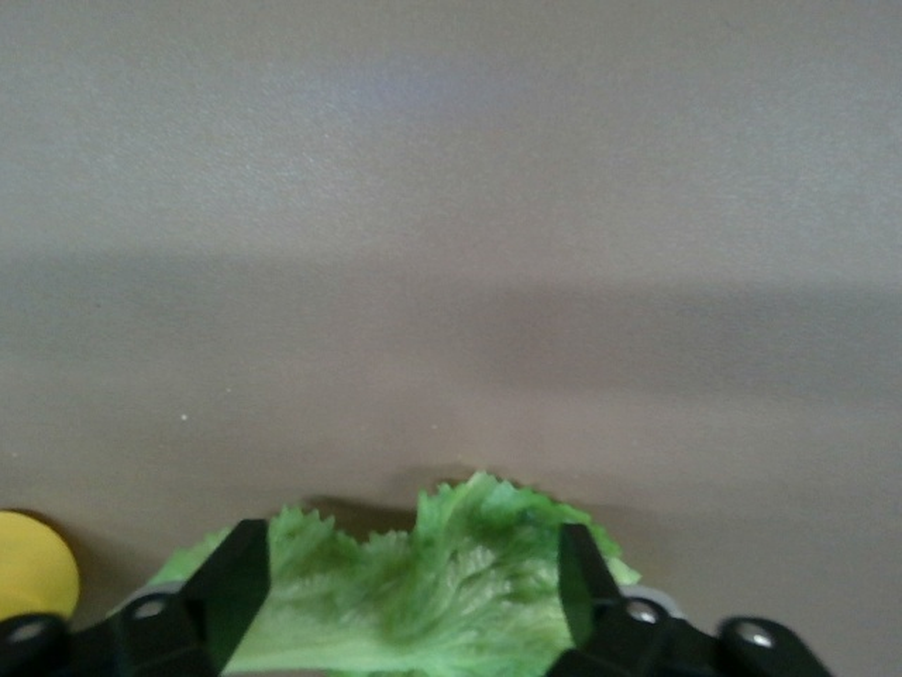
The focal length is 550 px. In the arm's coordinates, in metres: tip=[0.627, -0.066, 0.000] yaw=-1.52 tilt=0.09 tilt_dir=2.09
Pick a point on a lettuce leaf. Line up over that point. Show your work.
Lettuce leaf: at (423, 598)
Where the gripper would land: (418, 539)
Offset right in the picture ≈ 0.003 m
Offset up in the picture ≈ -0.010 m
Picture right, in the arm's axes = (cos(yaw), sin(yaw)) = (cos(-1.52), sin(-1.52)) = (0.051, -0.999)
Picture up, in the arm's axes = (-sin(yaw), cos(yaw)) = (0.999, 0.051)
Move = offset right × picture right + offset up × picture up = 0.003 × (0.051, -0.999) + (-0.010) × (0.999, 0.051) = (-0.010, -0.004) m
Goal = tip + move = (0.627, -0.066) + (-0.010, -0.004) = (0.617, -0.070) m
Distance to move = √((-0.010)² + (-0.004)²) = 0.011 m
Lined up to begin with (within 0.02 m)? 0.011 < 0.02, so yes
